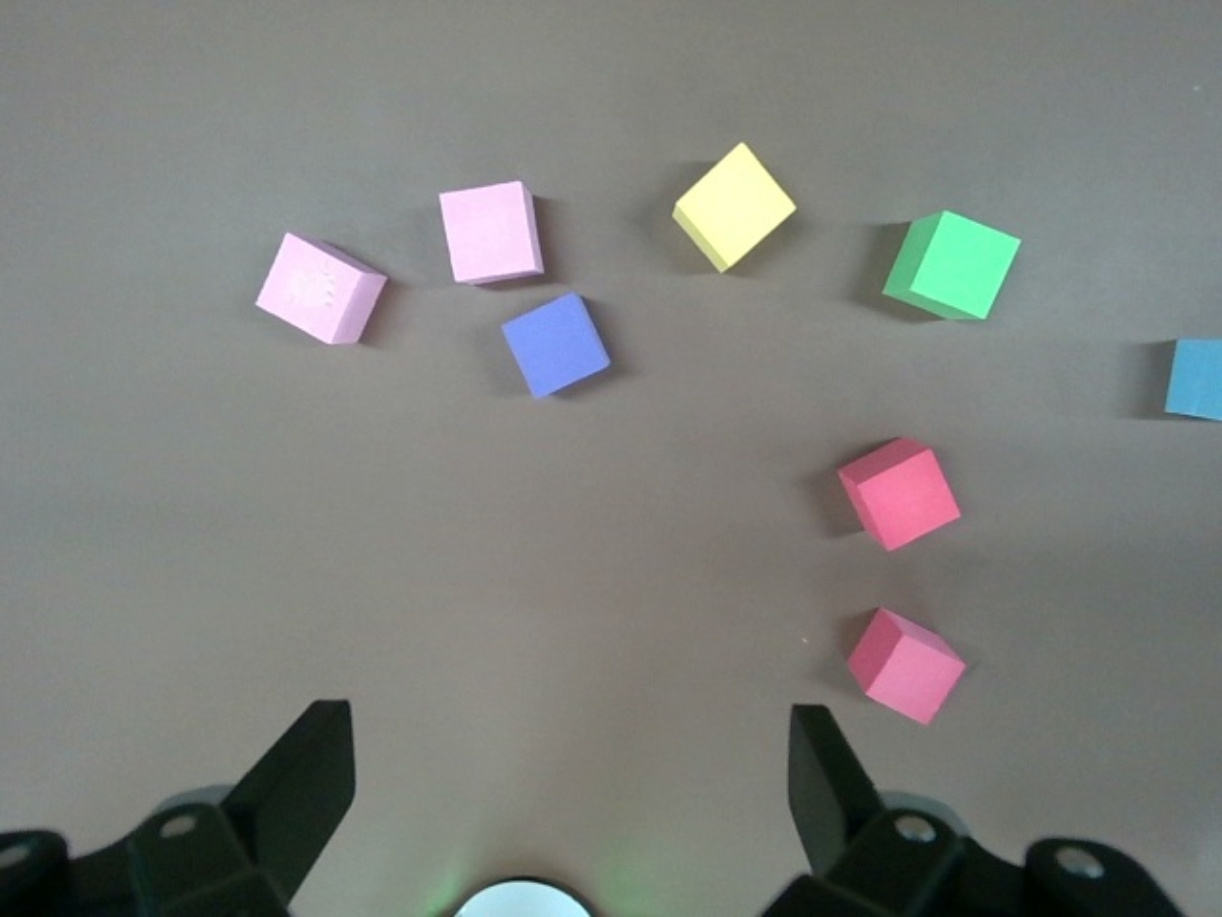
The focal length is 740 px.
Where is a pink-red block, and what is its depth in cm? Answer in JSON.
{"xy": [905, 667], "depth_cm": 59.1}
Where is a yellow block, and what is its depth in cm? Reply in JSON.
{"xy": [736, 205], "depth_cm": 52.8}
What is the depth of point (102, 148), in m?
0.587
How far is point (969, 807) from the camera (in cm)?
67.9
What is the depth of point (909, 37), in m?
0.560
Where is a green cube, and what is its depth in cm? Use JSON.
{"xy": [951, 262], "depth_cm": 53.0}
